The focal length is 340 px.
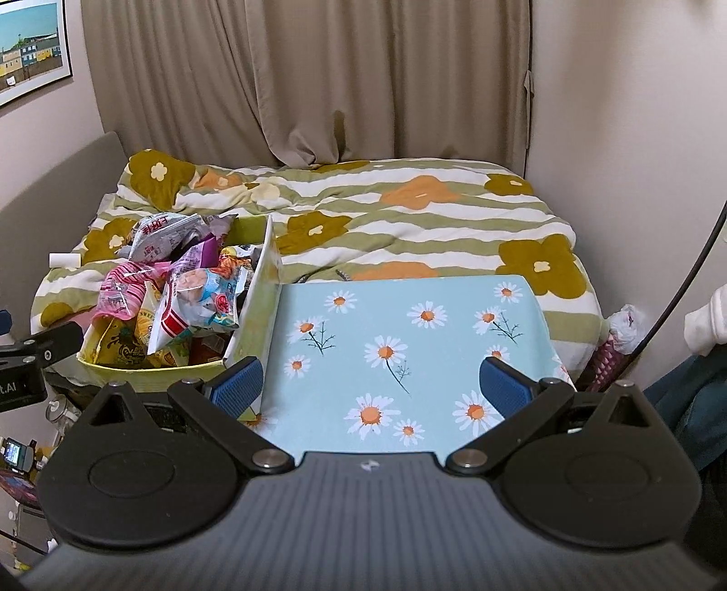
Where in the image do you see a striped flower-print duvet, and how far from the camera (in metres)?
(409, 218), 1.058 metres

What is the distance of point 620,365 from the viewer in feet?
2.59

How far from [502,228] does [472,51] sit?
0.88 metres

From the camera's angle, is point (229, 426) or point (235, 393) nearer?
point (229, 426)

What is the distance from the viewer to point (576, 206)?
1100 mm

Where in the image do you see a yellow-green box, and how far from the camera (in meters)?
[150, 375], 0.270 meters

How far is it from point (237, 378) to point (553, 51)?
155.0 centimetres

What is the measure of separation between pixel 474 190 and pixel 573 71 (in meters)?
0.64

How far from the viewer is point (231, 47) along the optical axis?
1.13 m

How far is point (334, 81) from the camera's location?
125.5cm

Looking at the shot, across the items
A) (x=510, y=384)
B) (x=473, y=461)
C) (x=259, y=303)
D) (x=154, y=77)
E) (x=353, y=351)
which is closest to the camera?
(x=473, y=461)

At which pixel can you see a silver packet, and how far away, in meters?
(159, 237), 0.388 meters

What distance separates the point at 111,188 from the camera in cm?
127.0

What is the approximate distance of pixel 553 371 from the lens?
1.278 ft

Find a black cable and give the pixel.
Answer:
[682,291]

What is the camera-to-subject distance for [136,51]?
1046 mm

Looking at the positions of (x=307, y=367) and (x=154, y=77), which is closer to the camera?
(x=307, y=367)

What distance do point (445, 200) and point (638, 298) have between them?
28.84 inches

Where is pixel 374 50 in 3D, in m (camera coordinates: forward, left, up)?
(1.215, -0.018, 1.002)

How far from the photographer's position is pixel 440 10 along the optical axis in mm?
1088

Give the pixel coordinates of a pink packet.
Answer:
[121, 291]

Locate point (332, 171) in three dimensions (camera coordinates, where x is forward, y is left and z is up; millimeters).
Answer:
(1309, 153, 447)

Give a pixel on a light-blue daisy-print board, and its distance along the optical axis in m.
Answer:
[409, 328], 0.499 m
